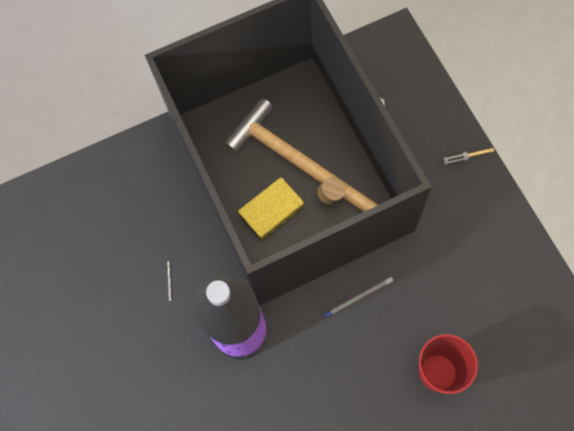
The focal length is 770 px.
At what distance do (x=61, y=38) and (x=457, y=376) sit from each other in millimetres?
1851

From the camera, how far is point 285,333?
1.30 m

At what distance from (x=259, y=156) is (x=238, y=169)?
45 millimetres

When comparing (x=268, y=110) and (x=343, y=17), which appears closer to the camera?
(x=268, y=110)

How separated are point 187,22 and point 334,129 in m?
1.30

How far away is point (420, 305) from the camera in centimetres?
130.4

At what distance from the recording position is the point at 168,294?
133.1cm

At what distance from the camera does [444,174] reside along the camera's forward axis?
1377mm

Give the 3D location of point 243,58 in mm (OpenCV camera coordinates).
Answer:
(-76, -276, 1356)

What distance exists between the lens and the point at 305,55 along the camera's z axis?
4.733ft

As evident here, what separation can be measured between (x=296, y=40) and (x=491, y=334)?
615 mm

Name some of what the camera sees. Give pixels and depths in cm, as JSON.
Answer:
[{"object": "pen", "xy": [359, 296], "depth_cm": 130.5}, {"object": "screwdriver", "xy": [463, 157], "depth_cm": 137.0}, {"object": "cup", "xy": [447, 364], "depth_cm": 126.7}, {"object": "cylinder", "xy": [331, 190], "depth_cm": 131.7}]

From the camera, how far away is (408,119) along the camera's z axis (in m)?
1.42

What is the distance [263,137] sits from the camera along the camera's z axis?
54.61 inches

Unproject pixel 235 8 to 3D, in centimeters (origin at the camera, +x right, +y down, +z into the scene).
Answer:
(-17.1, -68.7, 255.1)

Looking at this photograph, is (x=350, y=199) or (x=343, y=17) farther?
(x=343, y=17)

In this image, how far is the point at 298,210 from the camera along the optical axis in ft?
4.44
